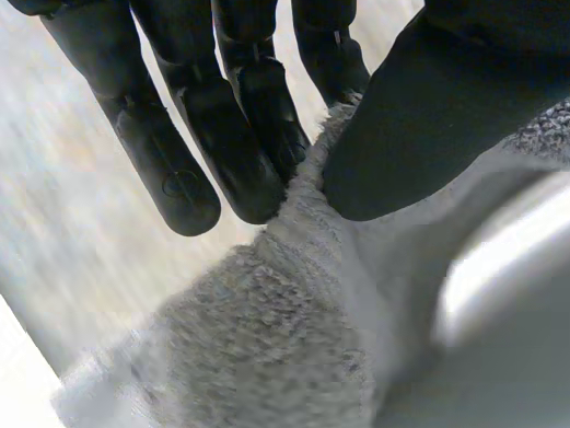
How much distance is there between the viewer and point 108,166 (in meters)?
0.573

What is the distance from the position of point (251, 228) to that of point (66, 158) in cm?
25.4

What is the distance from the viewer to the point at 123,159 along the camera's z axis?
57.5cm

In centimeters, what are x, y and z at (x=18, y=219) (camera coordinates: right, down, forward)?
(-34.0, 0.7, 56.3)

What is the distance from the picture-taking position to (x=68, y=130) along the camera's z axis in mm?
569

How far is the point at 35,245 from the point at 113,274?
0.103 meters

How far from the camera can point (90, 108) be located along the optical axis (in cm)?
57.2

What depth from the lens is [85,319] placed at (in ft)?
1.867

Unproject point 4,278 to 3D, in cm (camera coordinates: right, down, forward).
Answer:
(-35.7, 8.3, 56.1)

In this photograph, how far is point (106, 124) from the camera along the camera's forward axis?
0.573 metres

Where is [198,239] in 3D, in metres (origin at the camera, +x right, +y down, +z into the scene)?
(-0.115, 0.034, 0.581)

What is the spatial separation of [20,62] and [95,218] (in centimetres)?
21.7

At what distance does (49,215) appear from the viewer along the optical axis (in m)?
0.566

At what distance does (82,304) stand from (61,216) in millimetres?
118

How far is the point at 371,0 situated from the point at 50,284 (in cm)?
58.0

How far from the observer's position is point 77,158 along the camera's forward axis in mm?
570

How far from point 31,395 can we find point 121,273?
16.9cm

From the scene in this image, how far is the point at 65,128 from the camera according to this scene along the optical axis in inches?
22.39
